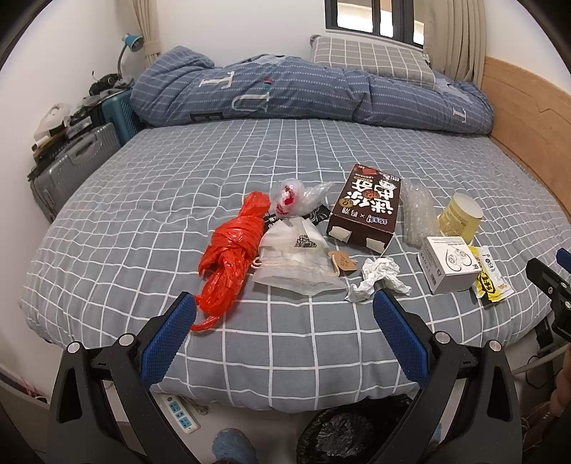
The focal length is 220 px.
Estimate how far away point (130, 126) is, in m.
0.775
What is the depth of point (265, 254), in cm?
25.6
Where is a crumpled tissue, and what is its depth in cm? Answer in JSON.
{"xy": [379, 276], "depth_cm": 23.1}
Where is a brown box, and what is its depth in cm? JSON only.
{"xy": [366, 211], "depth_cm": 28.8}
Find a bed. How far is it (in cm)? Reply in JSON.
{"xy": [143, 200], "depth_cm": 39.8}
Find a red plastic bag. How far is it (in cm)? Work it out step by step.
Position in the image: (232, 253)
Opposite edges: (204, 251), (248, 271)
Size in pixels = √((248 - 204)² + (271 - 251)²) = 48 px
Real size ≈ 5.6 cm
Distance from the camera = focal length · real size / size in pixels = 220 · 5.6 / 48 = 25.7 cm
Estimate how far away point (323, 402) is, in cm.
18.4
